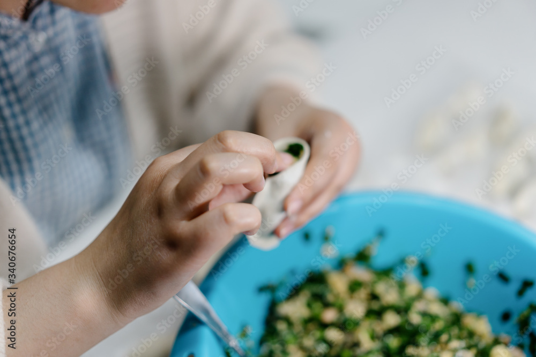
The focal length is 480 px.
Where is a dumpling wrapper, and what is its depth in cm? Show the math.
Location: (277, 196)
Edges: (259, 248), (298, 138)
Size in pixels = √((298 − 259)² + (248 − 138)²) = 117 px
Actual size ≈ 7.5 cm
Distance from the camera = focal length × actual size ÷ size in pixels = 480 × 7.5 ÷ 117 = 30.8 cm
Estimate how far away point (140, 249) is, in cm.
22.4
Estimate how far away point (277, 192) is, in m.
0.303
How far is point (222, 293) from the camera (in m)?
0.328
